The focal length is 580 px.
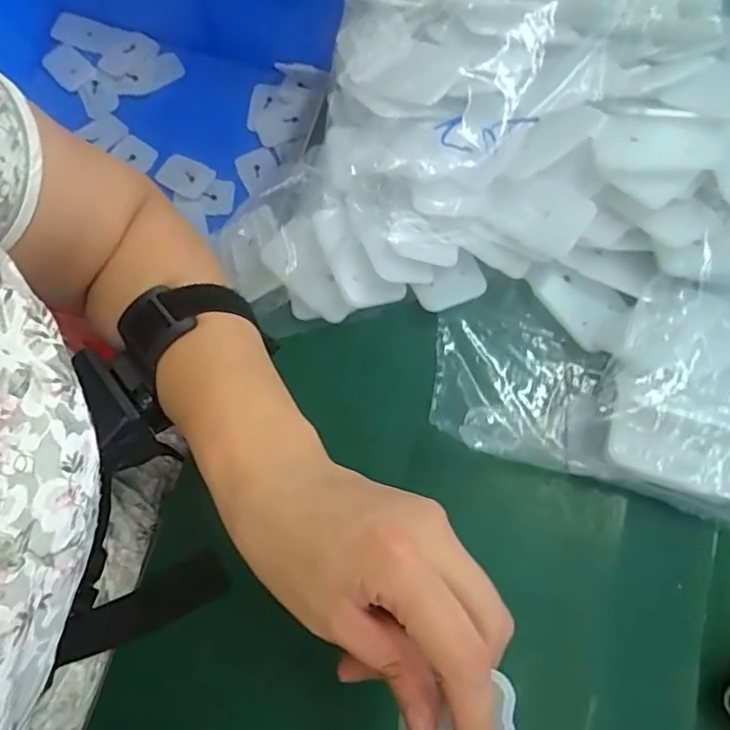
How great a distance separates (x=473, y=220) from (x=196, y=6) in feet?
1.674

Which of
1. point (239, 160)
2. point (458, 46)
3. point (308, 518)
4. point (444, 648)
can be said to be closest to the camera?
point (444, 648)

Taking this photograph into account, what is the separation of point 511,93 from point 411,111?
58 millimetres

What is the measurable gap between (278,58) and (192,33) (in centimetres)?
10.8

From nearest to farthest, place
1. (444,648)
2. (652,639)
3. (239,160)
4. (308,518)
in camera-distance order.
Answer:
(444,648), (308,518), (652,639), (239,160)

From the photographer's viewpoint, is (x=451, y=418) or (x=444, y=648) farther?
(x=451, y=418)

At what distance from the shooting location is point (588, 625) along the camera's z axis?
311 mm

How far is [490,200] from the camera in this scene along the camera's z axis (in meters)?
0.332

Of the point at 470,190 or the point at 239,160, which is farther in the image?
the point at 239,160

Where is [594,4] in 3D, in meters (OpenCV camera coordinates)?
(0.137, -0.214, 0.337)

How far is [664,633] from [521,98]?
30.2 centimetres

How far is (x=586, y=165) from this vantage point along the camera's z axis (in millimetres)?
327

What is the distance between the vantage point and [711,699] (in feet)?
0.993

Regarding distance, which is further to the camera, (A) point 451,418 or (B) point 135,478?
(B) point 135,478

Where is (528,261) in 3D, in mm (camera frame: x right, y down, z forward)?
(97, -62, 339)

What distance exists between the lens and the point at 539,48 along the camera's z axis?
33.2cm

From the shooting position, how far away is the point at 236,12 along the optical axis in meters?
0.634

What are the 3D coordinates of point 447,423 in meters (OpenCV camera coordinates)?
(0.047, 0.033, 0.326)

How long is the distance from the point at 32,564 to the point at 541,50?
0.358 meters

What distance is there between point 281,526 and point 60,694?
0.608 ft

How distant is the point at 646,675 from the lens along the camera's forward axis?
0.298m

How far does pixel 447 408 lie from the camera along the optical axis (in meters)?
0.332

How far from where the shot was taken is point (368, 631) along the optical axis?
0.684ft
